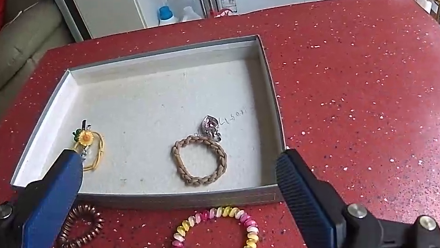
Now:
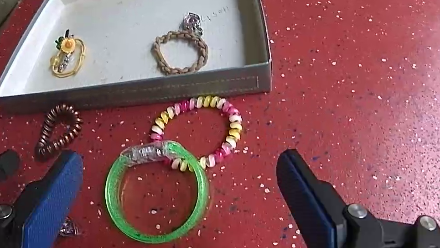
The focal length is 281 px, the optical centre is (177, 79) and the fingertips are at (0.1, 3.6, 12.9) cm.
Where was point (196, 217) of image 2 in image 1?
out of view
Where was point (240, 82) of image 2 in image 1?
[258, 197]
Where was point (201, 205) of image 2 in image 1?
out of view
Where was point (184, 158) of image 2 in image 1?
out of view
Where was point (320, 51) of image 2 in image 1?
[333, 156]
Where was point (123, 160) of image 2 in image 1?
out of view
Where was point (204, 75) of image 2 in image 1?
[223, 192]
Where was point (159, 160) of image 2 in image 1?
out of view
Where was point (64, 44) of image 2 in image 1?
[81, 137]
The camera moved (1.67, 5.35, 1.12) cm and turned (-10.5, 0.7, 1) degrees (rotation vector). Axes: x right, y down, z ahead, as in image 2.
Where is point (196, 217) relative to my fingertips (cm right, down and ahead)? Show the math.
Match in image 1: out of view, so can't triangulate
Estimated depth ≈ 16.4 cm
Right of the camera ≈ 1.2 cm
Down from the camera ≈ 8.8 cm
From the fingertips = (right, down, depth) − fingertips = (1.2, 8.8, 16.4) − (0.1, 3.6, 12.9) = (1.1, 5.2, 3.5) cm
Is that point where the fingertips would close? no
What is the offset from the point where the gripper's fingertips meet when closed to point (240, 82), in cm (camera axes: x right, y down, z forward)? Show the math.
Match in image 1: (258, 197)
Lens distortion: too large to triangulate
Estimated depth ≈ 21.4 cm
Right of the camera = (x − centre x) × depth / focal length = (240 − 177) × 21.4 / 281 = 4.8 cm
Down from the camera = (y − centre y) × depth / focal length = (82 − 79) × 21.4 / 281 = 0.2 cm
From the fingertips = (right, down, depth) − fingertips = (4.8, 0.2, 21.4) − (0.1, 3.6, 12.9) = (4.7, -3.4, 8.5) cm
Is that point where the fingertips would close? no
